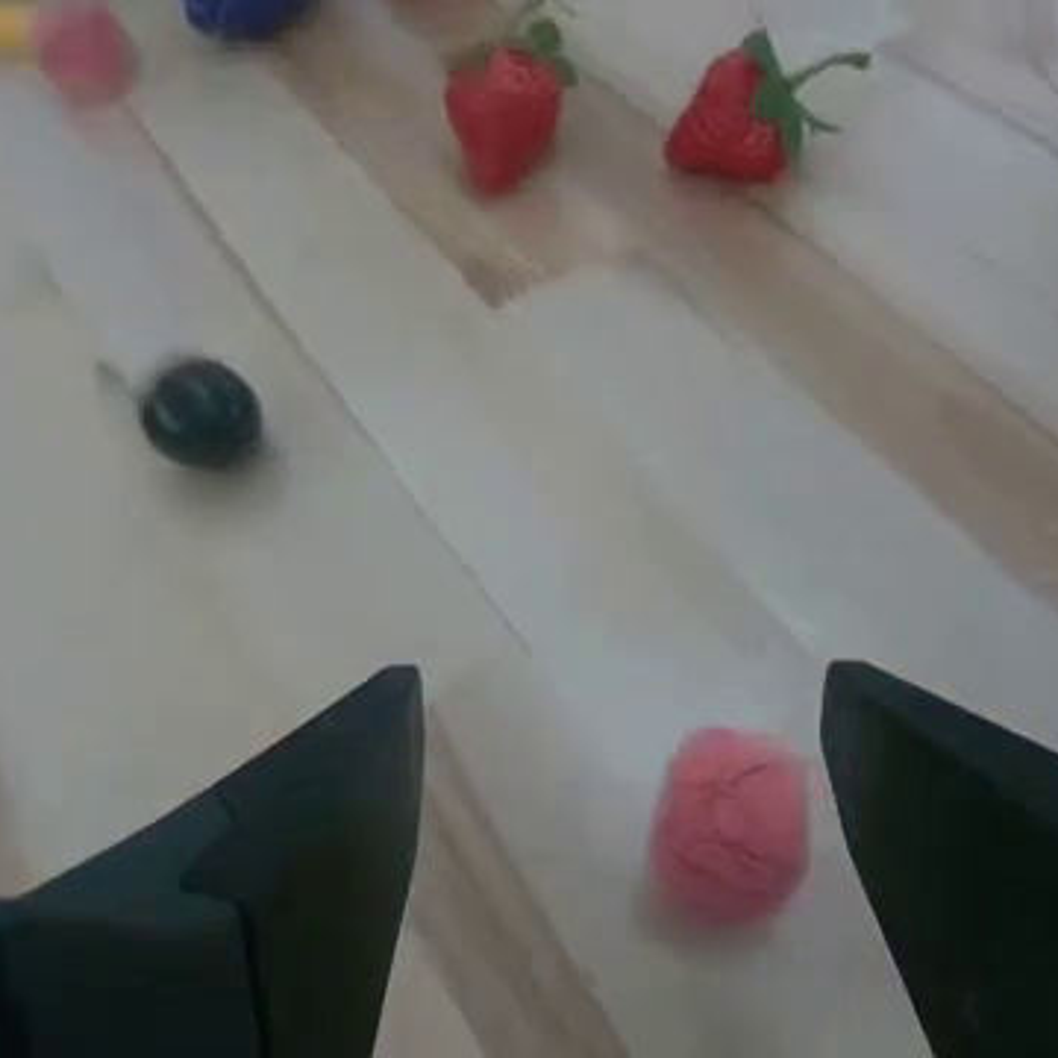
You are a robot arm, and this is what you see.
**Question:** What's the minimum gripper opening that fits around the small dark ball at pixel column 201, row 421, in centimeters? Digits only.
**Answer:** 2.4

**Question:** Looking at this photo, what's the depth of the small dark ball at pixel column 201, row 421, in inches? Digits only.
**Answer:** 7.9

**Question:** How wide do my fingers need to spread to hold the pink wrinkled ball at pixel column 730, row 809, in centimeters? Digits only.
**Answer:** 2.4

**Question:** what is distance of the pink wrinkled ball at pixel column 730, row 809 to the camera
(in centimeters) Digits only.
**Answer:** 14.4

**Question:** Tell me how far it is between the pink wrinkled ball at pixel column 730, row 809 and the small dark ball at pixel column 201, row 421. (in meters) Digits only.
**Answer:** 0.132

